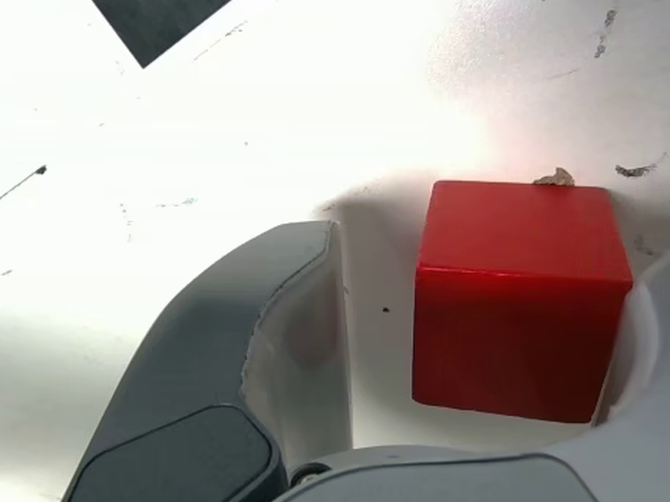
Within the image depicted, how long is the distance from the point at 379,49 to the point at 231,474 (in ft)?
0.324

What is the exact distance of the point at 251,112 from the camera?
0.475 ft

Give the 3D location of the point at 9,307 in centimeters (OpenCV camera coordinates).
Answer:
(-12.4, 2.2, 21.1)

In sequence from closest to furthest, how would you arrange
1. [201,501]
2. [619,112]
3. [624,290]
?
[201,501] → [624,290] → [619,112]

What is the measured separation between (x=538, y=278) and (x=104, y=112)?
121 millimetres

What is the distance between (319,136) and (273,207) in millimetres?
26

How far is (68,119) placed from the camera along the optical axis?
158 millimetres

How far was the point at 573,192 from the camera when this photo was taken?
132mm

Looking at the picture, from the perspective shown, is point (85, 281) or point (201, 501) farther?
point (85, 281)

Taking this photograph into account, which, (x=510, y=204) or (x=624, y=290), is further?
(x=510, y=204)

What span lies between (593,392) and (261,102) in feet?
0.333

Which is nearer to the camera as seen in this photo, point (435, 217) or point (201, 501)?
point (201, 501)

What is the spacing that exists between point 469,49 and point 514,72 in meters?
0.011

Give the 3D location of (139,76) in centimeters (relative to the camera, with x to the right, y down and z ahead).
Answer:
(-5.1, -4.5, 14.6)

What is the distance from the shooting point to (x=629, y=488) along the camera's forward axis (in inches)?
2.16

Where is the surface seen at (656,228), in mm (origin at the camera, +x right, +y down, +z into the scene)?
(78, -5, 136)

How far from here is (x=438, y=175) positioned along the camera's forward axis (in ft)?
0.467

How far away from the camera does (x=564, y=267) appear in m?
0.107

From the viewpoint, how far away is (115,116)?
15.4 cm

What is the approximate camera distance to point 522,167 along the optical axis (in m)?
0.136

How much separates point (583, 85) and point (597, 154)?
0.66 inches

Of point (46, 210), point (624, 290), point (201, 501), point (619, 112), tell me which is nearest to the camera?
point (201, 501)

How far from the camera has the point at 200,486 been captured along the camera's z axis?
0.210ft
